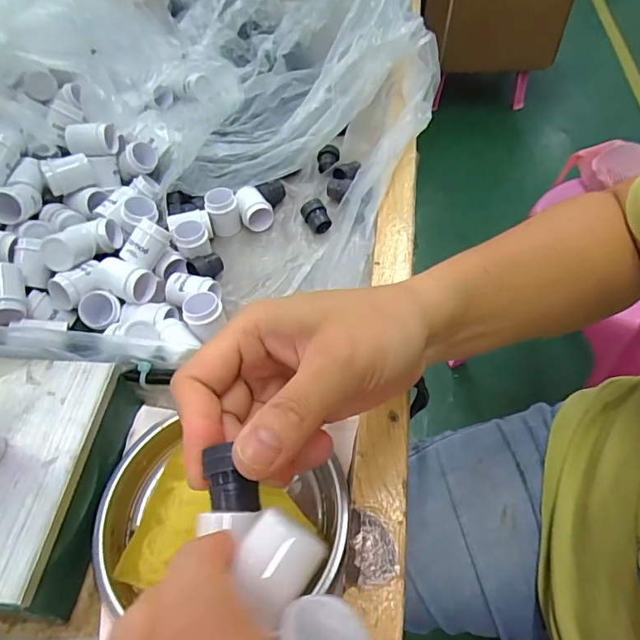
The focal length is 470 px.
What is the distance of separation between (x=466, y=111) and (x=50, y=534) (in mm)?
1528

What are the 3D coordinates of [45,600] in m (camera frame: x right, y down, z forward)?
(-0.135, 0.138, 0.229)

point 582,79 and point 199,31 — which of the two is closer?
point 199,31

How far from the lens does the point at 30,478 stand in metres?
0.23

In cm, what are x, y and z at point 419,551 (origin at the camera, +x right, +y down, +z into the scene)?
(7.4, 17.2, 35.2)

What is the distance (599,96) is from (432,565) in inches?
66.54

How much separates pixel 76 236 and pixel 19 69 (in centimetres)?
17.3

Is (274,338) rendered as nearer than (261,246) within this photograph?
Yes

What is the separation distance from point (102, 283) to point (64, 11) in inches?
9.78

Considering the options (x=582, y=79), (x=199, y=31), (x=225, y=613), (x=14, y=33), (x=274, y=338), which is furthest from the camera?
(x=582, y=79)

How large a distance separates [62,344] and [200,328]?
8.4 centimetres

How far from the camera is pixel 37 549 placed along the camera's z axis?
0.21 meters

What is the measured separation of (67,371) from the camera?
27.1 cm

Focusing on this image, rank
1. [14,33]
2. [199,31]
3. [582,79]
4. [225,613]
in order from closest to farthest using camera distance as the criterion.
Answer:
[225,613] < [14,33] < [199,31] < [582,79]

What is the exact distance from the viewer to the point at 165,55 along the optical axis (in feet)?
1.58

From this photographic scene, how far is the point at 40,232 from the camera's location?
34.9cm

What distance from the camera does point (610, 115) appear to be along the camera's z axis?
5.041 feet

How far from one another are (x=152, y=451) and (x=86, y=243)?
16.3 cm

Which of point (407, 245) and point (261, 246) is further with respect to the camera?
point (261, 246)

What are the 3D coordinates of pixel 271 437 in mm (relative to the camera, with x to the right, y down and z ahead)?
(-17, 40, 160)

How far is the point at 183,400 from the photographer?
18.2 cm

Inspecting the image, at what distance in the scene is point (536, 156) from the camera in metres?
1.50

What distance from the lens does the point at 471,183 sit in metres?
1.38
